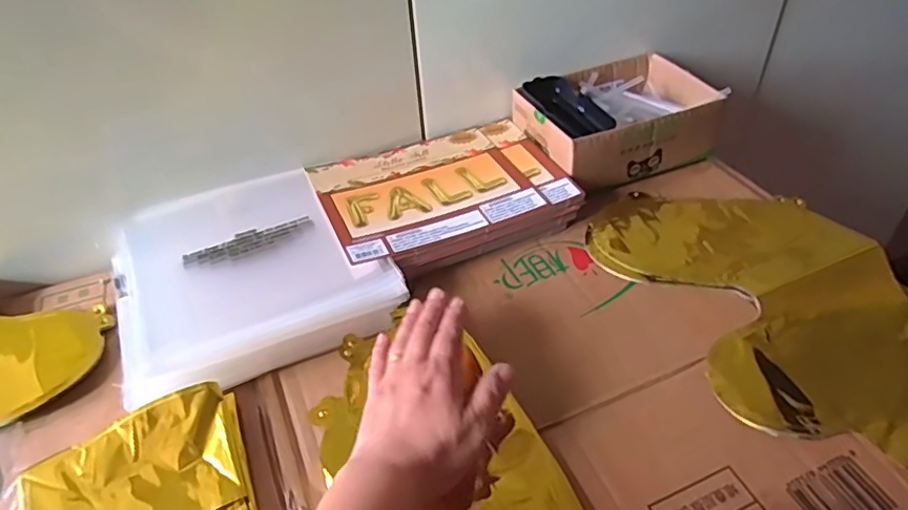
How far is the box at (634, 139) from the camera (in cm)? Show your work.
Edges: (537, 142), (723, 92)
Real size ~ 20.3 cm
Size in the image = sqrt((723 - 537)**2 + (142 - 92)**2) = 193 px
Focal length ~ 620 px
Distance from the camera = focal length * real size / size in the image = 620 * 20.3 / 193 = 65.2 cm
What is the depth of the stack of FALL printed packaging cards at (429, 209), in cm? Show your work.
Edges: (334, 231), (566, 174)
Real size ~ 23.4 cm
Size in the image = sqrt((566 - 334)**2 + (231 - 174)**2) = 239 px
Distance from the camera = focal length * real size / size in the image = 620 * 23.4 / 239 = 60.7 cm
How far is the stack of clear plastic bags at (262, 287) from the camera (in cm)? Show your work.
Edges: (119, 346), (398, 268)
Real size ~ 25.2 cm
Size in the image = sqrt((398 - 119)**2 + (346 - 268)**2) = 290 px
Distance from the camera = focal length * real size / size in the image = 620 * 25.2 / 290 = 53.9 cm
